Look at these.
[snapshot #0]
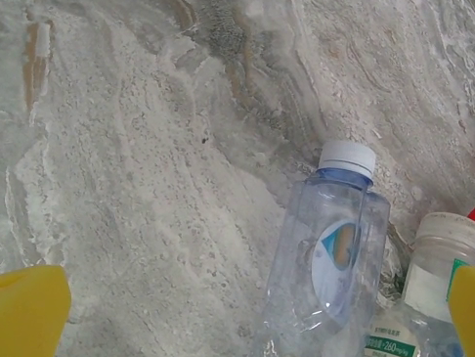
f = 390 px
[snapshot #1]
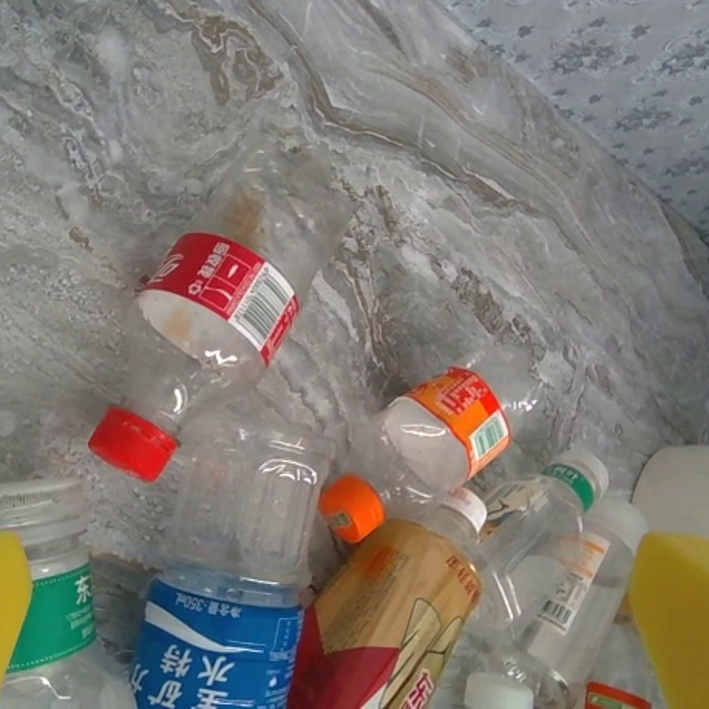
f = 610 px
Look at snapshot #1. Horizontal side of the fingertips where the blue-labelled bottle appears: left
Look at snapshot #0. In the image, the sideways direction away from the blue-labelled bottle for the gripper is left.
